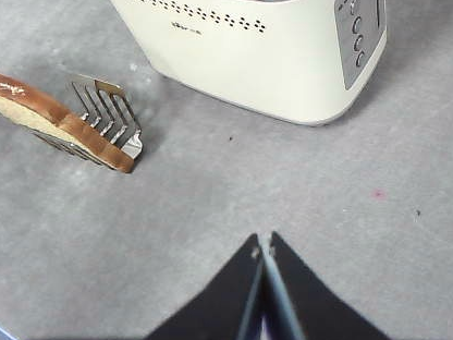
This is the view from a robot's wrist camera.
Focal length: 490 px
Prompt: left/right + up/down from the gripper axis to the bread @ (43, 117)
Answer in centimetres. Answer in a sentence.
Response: To center the bread @ (43, 117) on the tool axis, the gripper moves 17.1 centimetres left and 4.1 centimetres down.

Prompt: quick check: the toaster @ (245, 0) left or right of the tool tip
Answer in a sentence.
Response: The toaster @ (245, 0) lies to the gripper's left.

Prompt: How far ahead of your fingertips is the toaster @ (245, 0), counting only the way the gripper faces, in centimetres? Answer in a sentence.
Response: The forward offset of the toaster @ (245, 0) from the gripper's fingertips along the gripper's axis is 25.2 centimetres.

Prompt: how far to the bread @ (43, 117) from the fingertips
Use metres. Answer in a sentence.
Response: The bread @ (43, 117) lies roughly 0.313 metres from the fingertips.

